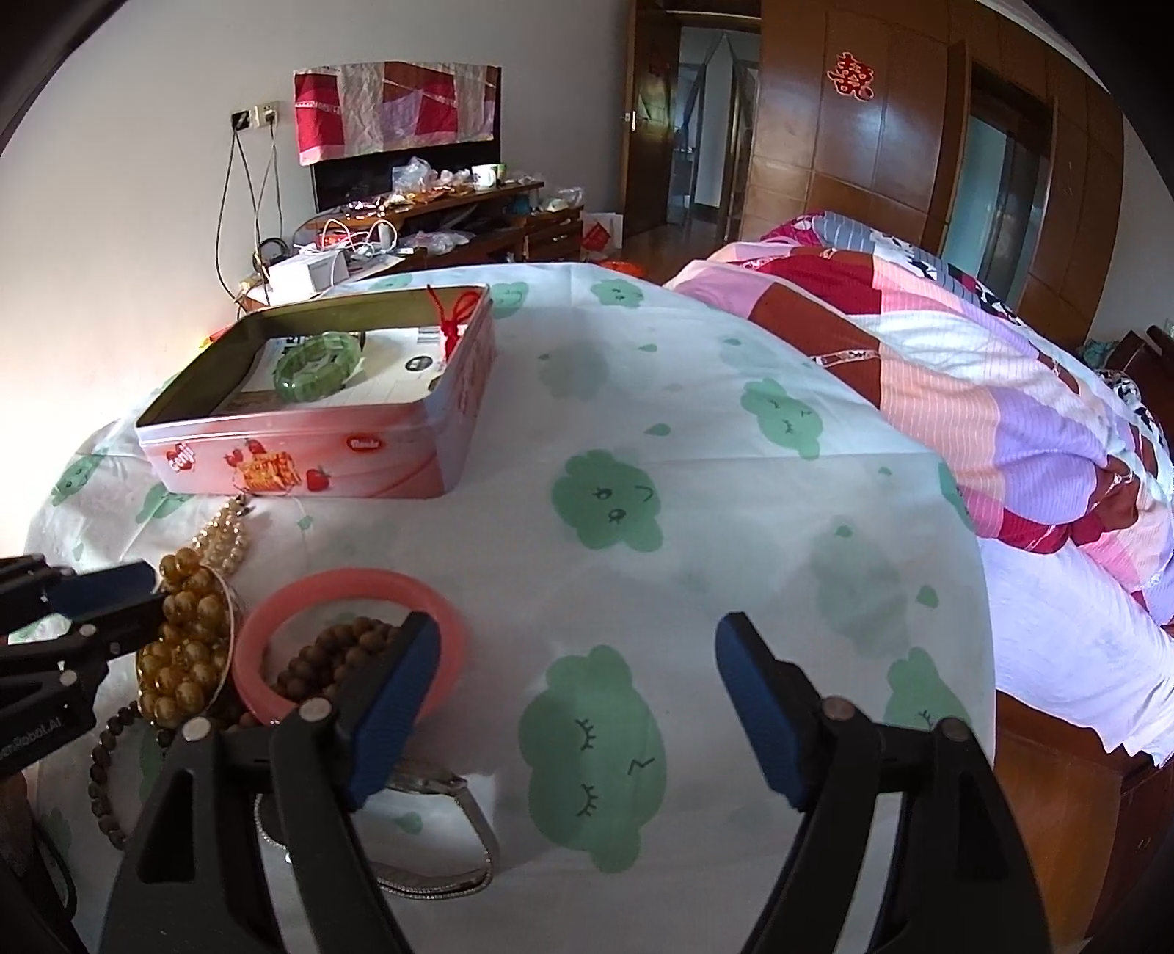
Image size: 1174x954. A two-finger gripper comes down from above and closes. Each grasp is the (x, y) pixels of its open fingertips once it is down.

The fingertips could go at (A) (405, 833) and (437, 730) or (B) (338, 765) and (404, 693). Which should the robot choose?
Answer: A

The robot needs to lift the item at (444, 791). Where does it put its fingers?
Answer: [[418, 842], [482, 750]]

